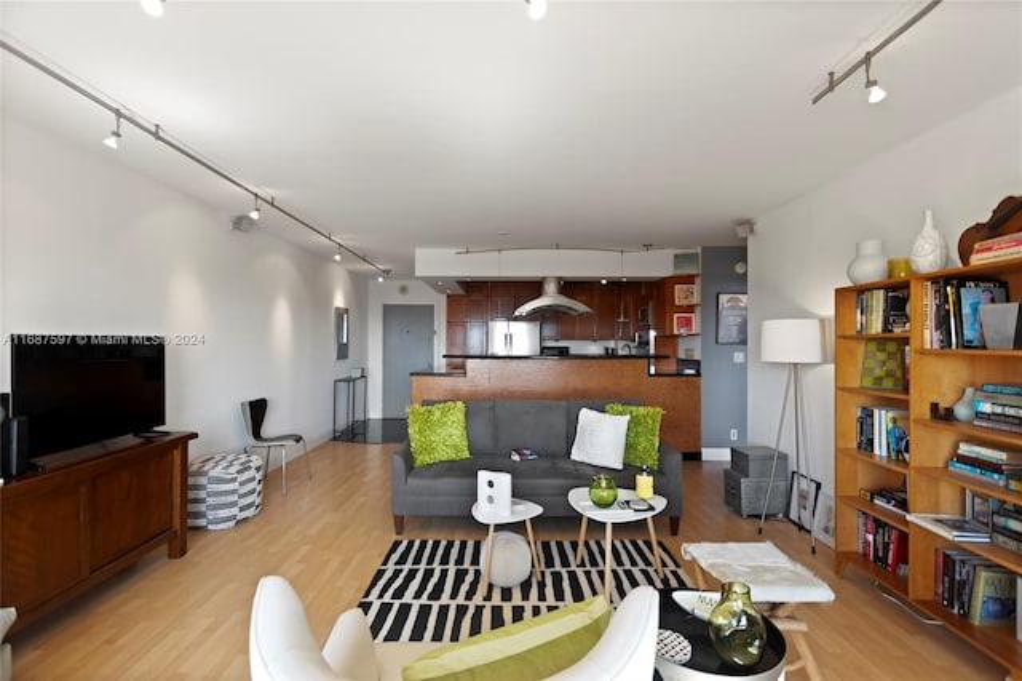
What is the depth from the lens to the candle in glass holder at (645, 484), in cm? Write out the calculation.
Opposite edges: (644, 465), (644, 499)
True span across the line of sight ≈ 20.2 cm
Span in the image = 499 - 465 = 34 px
Focal length ≈ 520 px
Distance from the camera = focal length · true span / span in the image = 520 · 20.2 / 34 = 308.9 cm
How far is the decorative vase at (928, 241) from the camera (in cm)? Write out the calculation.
Opposite edges: (928, 209), (927, 273)
True span across the line of sight ≈ 31.4 cm
Span in the image = √((928 - 927)² + (273 - 209)²) = 64 px
Distance from the camera = focal length · true span / span in the image = 520 · 31.4 / 64 = 255.1 cm
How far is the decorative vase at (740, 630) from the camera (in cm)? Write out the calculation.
Opposite edges: (723, 583), (749, 668)
True span across the line of sight ≈ 24.8 cm
Span in the image = √((749 - 723)² + (668 - 583)²) = 89 px
Distance from the camera = focal length · true span / span in the image = 520 · 24.8 / 89 = 144.9 cm
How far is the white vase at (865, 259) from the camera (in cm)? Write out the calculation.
Opposite edges: (867, 239), (867, 283)
True span across the line of sight ≈ 25.6 cm
Span in the image = 283 - 239 = 44 px
Distance from the camera = focal length · true span / span in the image = 520 · 25.6 / 44 = 302.5 cm
